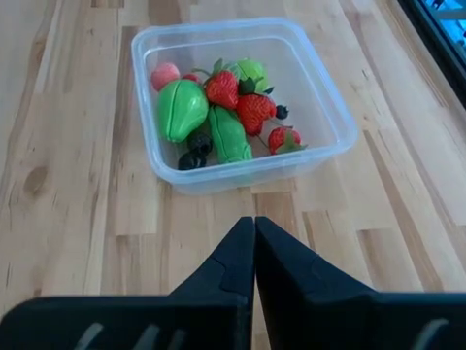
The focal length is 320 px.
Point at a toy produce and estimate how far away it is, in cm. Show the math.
Location: (183, 102)
Endpoints: (183, 80), (183, 140)
Size in pixels = 140 - 80 = 60 px
Real size ~ 5.7 cm
Distance from the camera = focal length * real size / size in pixels = 320 * 5.7 / 60 = 30.4 cm
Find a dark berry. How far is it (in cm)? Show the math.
Location: (198, 140)
Endpoints: (187, 144), (212, 144)
Size in pixels = 212 - 187 = 25 px
Real size ~ 2.4 cm
Distance from the camera = focal length * real size / size in pixels = 320 * 2.4 / 25 = 30.7 cm
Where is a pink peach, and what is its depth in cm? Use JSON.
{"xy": [166, 73], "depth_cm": 31.1}
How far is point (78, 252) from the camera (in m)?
0.260
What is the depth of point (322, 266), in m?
0.070
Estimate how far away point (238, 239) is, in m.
0.085
